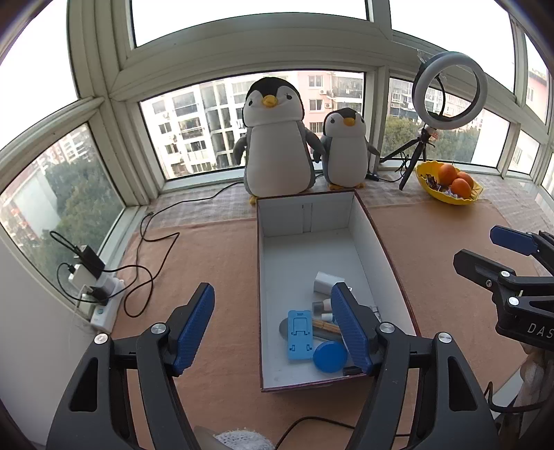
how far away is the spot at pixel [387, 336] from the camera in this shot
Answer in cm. 6.6 cm.
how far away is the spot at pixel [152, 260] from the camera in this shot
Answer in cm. 43.2 cm.
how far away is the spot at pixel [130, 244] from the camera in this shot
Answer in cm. 47.1 cm.
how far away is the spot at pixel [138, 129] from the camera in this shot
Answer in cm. 46.6 cm.
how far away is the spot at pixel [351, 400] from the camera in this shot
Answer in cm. 21.3 cm.
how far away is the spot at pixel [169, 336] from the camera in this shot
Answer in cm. 6.8 cm.
